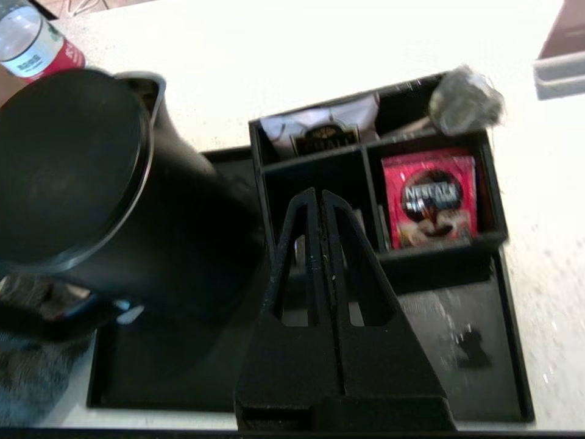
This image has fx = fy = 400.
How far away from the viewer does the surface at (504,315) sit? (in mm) 308 mm.
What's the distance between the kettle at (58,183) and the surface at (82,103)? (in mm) 49 mm.
